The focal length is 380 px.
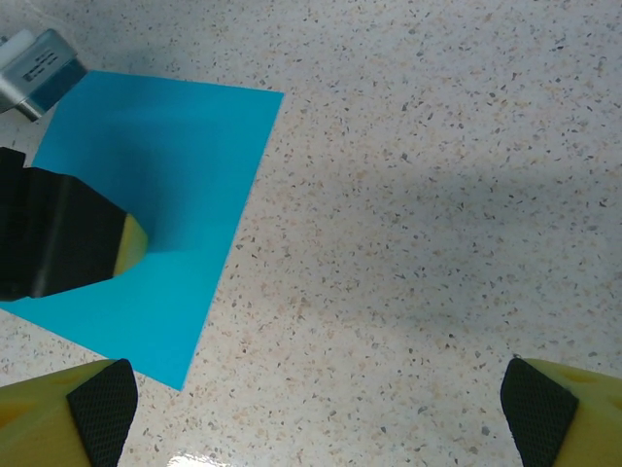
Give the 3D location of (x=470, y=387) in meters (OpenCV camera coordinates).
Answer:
(0.075, 0.072, 0.180)

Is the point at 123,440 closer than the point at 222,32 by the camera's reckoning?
Yes

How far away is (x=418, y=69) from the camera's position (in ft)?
0.746

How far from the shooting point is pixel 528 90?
20.6 cm

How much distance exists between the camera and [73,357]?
24.6 centimetres

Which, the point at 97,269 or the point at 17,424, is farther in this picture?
the point at 97,269

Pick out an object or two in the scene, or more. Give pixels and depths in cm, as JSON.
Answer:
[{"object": "table", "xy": [457, 203], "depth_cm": 20.2}]

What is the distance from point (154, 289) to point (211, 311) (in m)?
0.045

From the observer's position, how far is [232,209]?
239mm

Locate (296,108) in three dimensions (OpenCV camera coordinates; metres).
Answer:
(-0.010, -0.083, 0.244)

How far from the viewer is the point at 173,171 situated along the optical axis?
26.0 centimetres

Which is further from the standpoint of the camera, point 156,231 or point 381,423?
point 156,231

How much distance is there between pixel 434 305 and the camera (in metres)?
0.194

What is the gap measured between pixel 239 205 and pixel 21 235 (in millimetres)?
112

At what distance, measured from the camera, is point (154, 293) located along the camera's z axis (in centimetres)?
24.1

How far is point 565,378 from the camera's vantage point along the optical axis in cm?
7.7

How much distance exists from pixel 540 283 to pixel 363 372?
0.318 feet

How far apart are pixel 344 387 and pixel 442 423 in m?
0.049
